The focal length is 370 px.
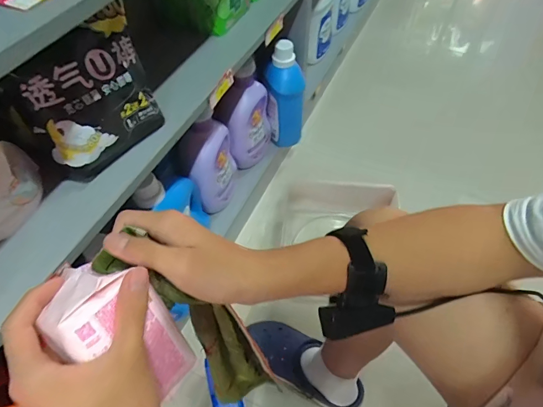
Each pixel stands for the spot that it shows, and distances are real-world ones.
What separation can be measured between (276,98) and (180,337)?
32.95 inches

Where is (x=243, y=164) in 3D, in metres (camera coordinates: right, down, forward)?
(-0.081, -0.111, 1.054)

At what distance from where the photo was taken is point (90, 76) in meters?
0.475

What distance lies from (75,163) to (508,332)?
0.564 meters

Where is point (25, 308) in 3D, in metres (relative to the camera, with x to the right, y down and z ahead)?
(-0.181, 0.077, 0.273)

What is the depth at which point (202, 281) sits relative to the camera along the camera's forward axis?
0.290 m

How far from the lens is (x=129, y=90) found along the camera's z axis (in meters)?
0.522

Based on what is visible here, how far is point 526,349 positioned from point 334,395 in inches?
19.08

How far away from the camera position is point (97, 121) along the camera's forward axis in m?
0.499

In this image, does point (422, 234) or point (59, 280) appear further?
point (422, 234)

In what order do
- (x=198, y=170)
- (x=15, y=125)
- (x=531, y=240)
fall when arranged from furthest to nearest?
(x=198, y=170), (x=15, y=125), (x=531, y=240)

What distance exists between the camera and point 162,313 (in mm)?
300

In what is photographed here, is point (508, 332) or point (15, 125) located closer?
point (508, 332)

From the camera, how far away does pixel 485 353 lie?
0.396m

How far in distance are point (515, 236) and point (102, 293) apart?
0.360 metres

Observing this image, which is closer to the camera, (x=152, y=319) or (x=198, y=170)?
(x=152, y=319)

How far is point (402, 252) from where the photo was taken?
1.258 ft

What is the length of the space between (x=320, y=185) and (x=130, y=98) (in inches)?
23.84

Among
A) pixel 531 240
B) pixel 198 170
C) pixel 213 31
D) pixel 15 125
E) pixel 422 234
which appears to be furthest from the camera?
pixel 198 170

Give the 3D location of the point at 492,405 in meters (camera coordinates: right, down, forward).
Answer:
(0.235, 0.214, 0.394)

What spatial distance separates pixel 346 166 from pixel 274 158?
0.478 metres

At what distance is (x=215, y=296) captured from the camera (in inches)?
11.59

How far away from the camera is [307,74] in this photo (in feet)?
4.975
